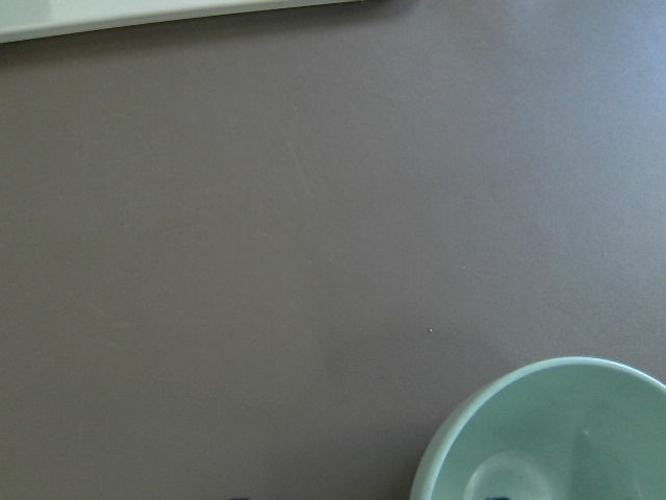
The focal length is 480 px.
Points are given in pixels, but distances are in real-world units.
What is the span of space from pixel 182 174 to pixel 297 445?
5.33 inches

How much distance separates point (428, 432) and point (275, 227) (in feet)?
0.391

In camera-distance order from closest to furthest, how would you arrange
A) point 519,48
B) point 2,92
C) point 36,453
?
point 36,453, point 2,92, point 519,48

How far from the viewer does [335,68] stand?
26.1cm

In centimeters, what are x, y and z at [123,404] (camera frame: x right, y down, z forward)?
(-8.8, 6.4, 20.3)

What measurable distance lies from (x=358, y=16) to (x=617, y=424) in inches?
9.48

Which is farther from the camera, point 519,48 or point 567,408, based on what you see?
point 519,48

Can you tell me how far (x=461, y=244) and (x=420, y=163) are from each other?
4.8 cm

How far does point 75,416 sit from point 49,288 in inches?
2.19

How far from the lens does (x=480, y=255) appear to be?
0.249m

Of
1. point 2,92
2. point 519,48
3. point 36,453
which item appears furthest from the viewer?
point 519,48

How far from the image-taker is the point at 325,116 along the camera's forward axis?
253 millimetres

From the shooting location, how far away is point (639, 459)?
0.667ft

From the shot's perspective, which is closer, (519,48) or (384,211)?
(384,211)

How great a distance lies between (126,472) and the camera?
7.75 inches

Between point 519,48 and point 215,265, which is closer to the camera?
point 215,265

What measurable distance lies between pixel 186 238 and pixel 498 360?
0.527 feet

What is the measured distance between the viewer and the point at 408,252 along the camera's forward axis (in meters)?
0.242

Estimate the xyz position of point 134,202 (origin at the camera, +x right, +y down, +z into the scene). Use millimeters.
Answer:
(-92, -23, 225)

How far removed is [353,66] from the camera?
26.4cm

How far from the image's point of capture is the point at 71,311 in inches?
8.20

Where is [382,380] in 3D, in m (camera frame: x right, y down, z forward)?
(0.023, 0.059, 0.224)

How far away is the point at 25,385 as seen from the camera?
0.650ft
